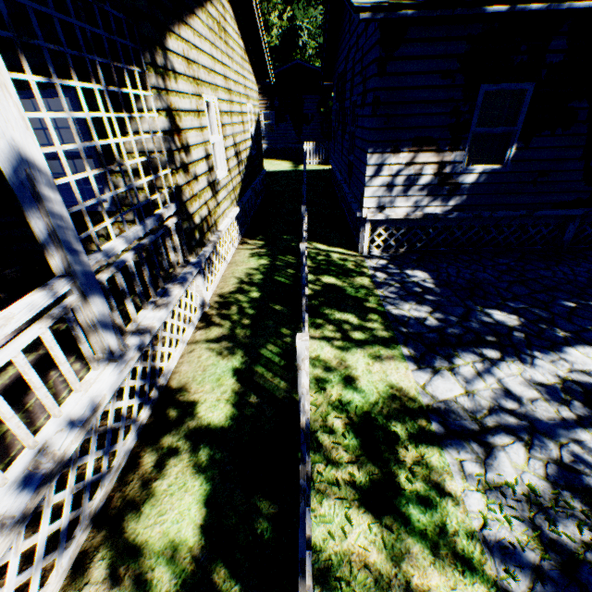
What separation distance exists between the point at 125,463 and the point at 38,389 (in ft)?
4.91

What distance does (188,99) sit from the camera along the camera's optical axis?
16.2 ft

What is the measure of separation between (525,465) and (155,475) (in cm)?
385

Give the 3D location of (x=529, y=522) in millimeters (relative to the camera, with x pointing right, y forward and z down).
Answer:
(2087, 2645, 2021)

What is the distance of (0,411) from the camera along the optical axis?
1961mm

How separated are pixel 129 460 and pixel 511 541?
3.76m

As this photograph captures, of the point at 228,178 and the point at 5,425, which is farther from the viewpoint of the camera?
the point at 228,178

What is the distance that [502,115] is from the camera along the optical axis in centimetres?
627

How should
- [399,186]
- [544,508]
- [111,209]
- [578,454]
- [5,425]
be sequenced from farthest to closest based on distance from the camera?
[399,186], [111,209], [578,454], [544,508], [5,425]

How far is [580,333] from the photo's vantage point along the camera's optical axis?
4.80m

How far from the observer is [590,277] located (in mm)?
6363

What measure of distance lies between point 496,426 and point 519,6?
19.3 ft

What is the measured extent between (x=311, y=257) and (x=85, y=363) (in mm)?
5547

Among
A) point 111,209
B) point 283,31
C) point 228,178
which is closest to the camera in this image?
point 111,209

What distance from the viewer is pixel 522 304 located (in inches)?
219

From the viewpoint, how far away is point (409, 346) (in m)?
4.67

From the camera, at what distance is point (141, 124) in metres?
4.11

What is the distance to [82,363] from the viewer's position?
3.13m

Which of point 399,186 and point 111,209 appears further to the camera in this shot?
point 399,186

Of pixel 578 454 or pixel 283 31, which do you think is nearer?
pixel 578 454

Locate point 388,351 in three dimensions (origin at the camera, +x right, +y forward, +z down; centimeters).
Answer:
(143, 459, 87)

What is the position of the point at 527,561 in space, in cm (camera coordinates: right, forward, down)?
(189, 242, 217)

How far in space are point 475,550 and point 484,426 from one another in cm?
133
